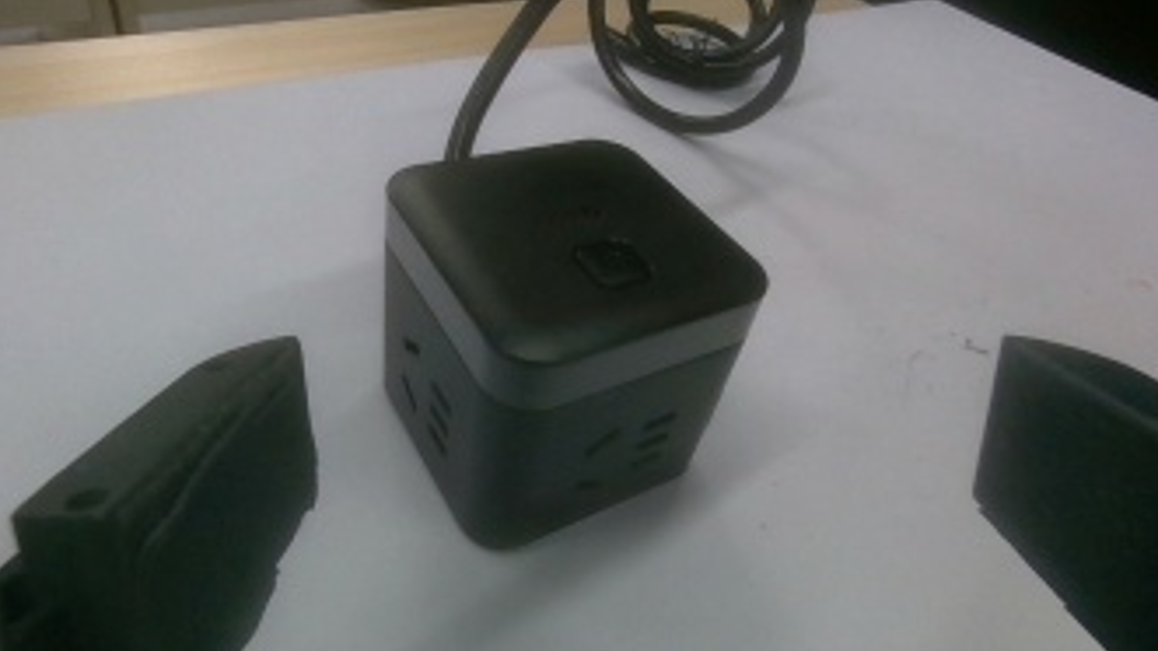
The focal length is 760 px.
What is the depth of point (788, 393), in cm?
20.4
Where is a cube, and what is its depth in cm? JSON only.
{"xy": [568, 337], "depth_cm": 12.3}
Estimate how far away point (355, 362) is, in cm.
18.7
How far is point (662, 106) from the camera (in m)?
0.32
